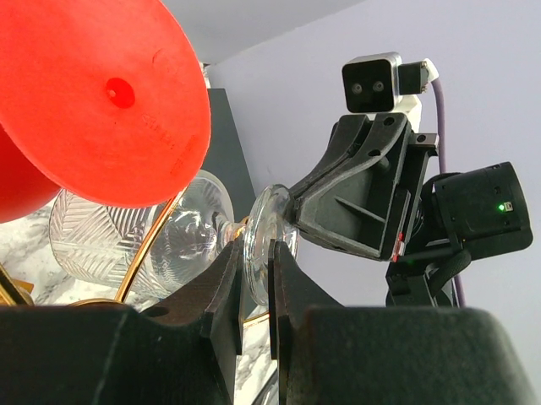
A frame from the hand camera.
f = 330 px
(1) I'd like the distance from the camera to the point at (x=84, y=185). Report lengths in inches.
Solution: ~3.6 in
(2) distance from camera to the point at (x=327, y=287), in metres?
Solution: ~0.734 m
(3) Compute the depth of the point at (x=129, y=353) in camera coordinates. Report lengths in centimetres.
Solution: ~3.7 cm
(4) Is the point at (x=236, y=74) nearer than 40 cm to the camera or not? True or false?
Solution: false
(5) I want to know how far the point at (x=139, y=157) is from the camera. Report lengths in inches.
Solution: ~4.2 in
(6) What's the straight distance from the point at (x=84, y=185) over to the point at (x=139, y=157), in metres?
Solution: ~0.021 m
